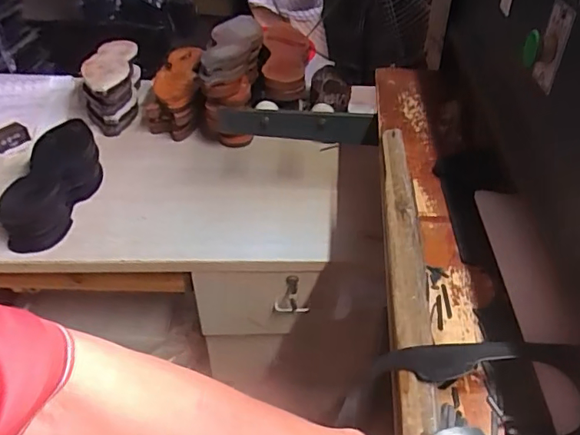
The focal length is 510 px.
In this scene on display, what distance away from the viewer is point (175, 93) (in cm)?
117.9

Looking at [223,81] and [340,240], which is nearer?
[340,240]

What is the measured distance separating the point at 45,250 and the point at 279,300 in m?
0.400

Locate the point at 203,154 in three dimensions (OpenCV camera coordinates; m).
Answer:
(-0.192, -0.145, 1.197)

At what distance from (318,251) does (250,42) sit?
527mm

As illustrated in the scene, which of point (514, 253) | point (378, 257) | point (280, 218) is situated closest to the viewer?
point (514, 253)

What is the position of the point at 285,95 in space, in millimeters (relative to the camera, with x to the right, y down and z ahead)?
(-6, -262, 1102)

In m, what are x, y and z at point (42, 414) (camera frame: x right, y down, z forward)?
(-0.149, 0.120, 0.332)

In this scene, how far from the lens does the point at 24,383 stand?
1.015ft

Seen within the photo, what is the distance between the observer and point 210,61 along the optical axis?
43.97 inches

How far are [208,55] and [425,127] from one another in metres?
0.524

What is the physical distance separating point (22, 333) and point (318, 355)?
2.319 feet

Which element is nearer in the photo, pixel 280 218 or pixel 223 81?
pixel 280 218

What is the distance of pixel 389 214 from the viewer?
64.7 cm

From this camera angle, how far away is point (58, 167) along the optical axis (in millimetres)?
1019

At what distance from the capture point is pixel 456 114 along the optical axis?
0.867 meters

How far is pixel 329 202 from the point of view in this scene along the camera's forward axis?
3.265 ft

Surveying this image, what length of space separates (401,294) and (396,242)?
3.29 inches

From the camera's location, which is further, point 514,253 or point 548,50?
point 514,253

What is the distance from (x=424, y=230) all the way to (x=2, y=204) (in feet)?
2.353

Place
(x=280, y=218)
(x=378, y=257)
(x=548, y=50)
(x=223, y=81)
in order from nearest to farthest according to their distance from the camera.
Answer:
(x=548, y=50) < (x=378, y=257) < (x=280, y=218) < (x=223, y=81)

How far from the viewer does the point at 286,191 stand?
3.532 ft

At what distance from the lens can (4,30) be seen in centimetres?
216.4
